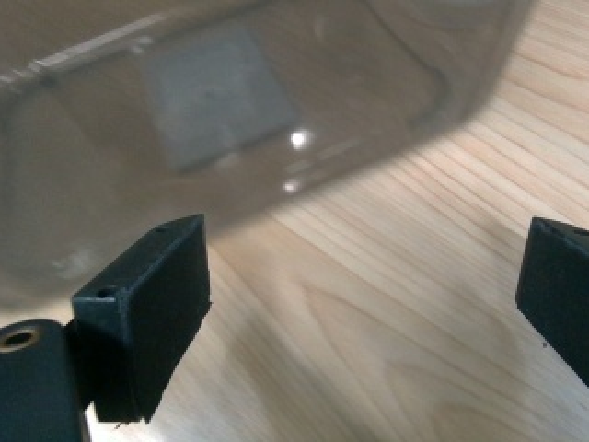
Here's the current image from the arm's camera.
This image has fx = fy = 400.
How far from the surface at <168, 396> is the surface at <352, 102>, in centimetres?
about 11.7 cm
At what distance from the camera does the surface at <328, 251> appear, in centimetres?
about 12.3 cm
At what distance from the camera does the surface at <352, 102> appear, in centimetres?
about 15.3 cm
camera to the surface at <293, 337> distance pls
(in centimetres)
about 11.2 cm
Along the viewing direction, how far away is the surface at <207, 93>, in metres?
about 0.170 m
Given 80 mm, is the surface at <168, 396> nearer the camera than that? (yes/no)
no
